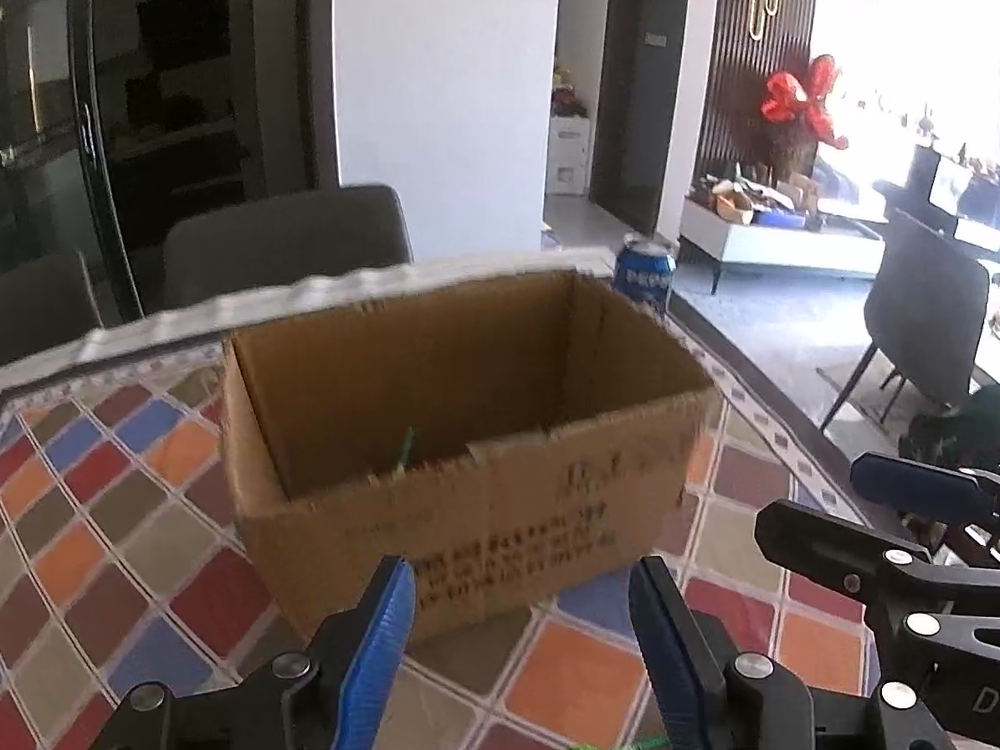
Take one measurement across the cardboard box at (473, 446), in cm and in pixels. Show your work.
Actual size ≈ 19.5 cm
Edges: (442, 289), (506, 608)
Size in the image = √((506 − 442)² + (608 − 289)²) = 325 px
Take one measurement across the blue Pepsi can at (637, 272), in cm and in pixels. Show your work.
Actual size ≈ 5.9 cm
Edges: (615, 268), (672, 280)
Size in the image = √((672 − 615)² + (280 − 268)²) = 58 px
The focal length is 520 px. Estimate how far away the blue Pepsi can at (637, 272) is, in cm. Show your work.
Distance from the camera = focal length × actual size ÷ size in the image = 520 × 5.9 ÷ 58 = 52.9 cm
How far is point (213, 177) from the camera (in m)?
2.43
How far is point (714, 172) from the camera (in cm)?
228.9
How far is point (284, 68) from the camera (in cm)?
105.6
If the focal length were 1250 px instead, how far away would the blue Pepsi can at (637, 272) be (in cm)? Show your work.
Distance from the camera = focal length × actual size ÷ size in the image = 1250 × 5.9 ÷ 58 = 127.2 cm
